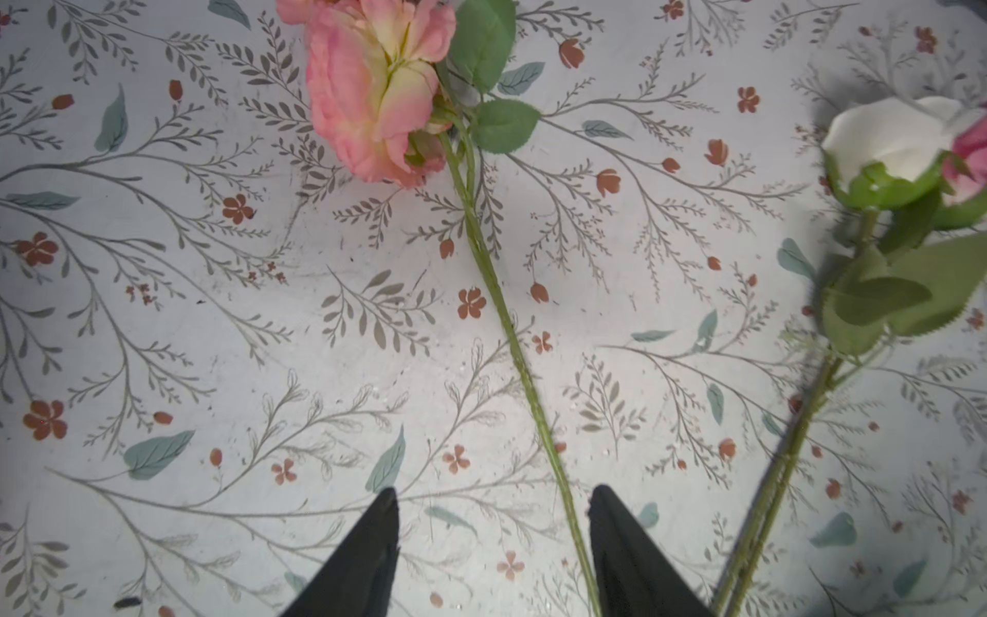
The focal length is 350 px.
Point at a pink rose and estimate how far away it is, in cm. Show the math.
Location: (375, 41)
Opposite edges: (309, 89), (435, 94)
Size in the image = √((435 - 309)² + (94 - 89)²) = 126 px
Physical size ≈ 5.0 cm
Distance from the camera = focal length × physical size / size in the image = 350 × 5.0 / 126 = 13.9 cm
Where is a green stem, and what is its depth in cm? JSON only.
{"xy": [474, 234], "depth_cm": 17.9}
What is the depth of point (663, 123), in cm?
21.0
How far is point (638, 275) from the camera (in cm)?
20.5
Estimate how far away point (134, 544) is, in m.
0.166
